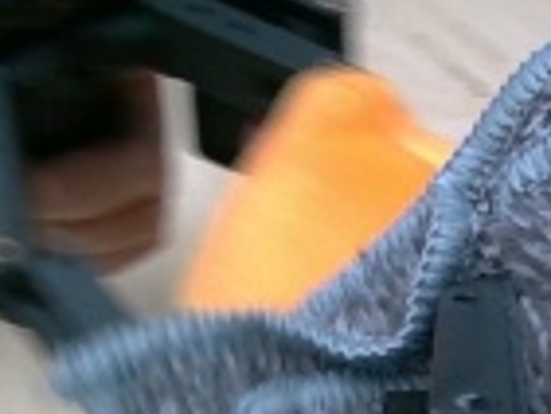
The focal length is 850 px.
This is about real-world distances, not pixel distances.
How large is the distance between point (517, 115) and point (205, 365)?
5.1 centimetres

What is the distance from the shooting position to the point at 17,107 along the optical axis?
0.657 ft

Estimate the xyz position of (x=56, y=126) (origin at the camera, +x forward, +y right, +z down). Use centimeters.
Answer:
(22.8, -5.1, -1.9)

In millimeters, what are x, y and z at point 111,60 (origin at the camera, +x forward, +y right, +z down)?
(206, -34, -32)

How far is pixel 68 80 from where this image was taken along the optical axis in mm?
208

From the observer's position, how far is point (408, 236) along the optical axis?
0.351ft

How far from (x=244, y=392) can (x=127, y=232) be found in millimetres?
143

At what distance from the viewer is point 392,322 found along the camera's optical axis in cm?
10.4

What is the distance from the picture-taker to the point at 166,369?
0.115 meters

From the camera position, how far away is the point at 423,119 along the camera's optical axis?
40.9 centimetres

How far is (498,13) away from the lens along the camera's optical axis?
0.485 m

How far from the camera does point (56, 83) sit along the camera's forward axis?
0.674 ft

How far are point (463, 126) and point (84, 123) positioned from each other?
0.211 m

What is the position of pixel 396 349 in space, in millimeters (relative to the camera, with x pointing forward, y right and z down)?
(99, 14, 17)

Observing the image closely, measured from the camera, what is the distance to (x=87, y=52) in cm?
20.2

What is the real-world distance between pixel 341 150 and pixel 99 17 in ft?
0.244
